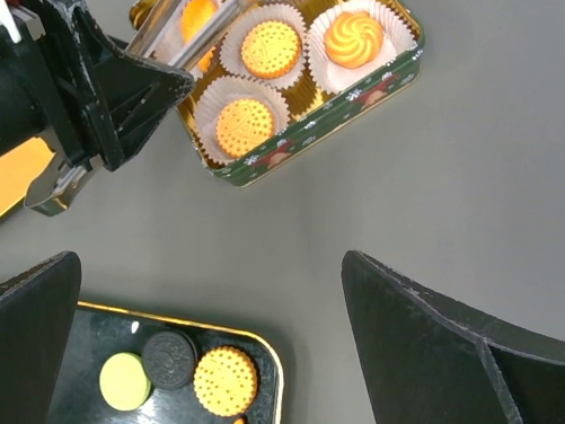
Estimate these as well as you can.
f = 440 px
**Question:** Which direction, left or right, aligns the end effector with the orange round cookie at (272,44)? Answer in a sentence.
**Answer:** In the photo, the orange round cookie at (272,44) is found to the right of the gripper.

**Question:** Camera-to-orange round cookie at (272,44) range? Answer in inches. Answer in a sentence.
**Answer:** Measured from the camera, the orange round cookie at (272,44) is 13.9 in away.

